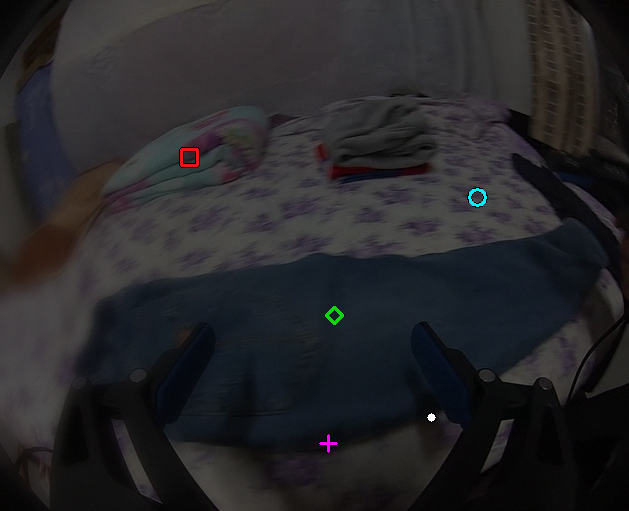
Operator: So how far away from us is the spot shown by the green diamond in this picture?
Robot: 18.5 centimetres
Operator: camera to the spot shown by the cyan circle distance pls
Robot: 36.3 centimetres
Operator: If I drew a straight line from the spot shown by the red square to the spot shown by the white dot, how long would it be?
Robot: 59.3 centimetres
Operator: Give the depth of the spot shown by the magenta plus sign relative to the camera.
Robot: 11.7 centimetres
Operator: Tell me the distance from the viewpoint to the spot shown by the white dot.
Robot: 13.1 centimetres
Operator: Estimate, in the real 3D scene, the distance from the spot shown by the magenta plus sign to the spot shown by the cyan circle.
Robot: 44.8 centimetres
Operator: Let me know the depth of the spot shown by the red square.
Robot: 45.7 centimetres
